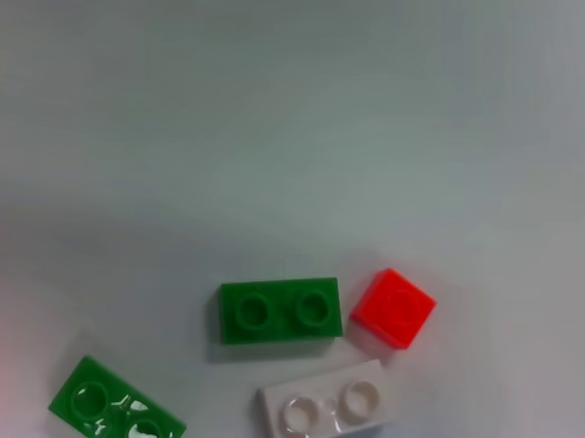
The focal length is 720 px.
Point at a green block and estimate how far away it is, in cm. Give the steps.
Location: (280, 311)
Edges: (219, 315), (339, 307)
Size in the image = sqrt((339 - 219)**2 + (315 - 307)**2) = 120 px
True size ~ 3.1 cm
Depth = focal length * true size / size in the image = 720 * 3.1 / 120 = 18.6 cm
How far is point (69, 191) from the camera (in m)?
0.200
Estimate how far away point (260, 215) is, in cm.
20.2
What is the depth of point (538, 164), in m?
0.212
